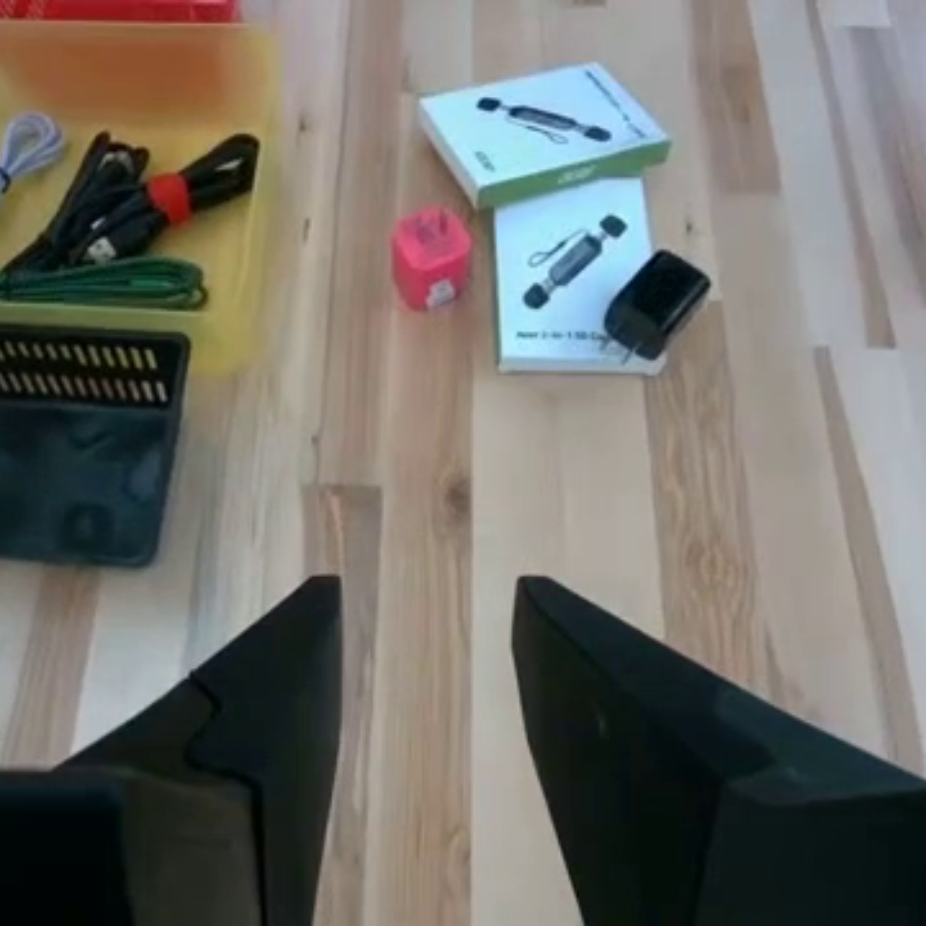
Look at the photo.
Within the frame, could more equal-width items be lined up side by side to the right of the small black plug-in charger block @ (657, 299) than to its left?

no

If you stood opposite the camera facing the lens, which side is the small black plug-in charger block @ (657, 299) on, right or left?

left

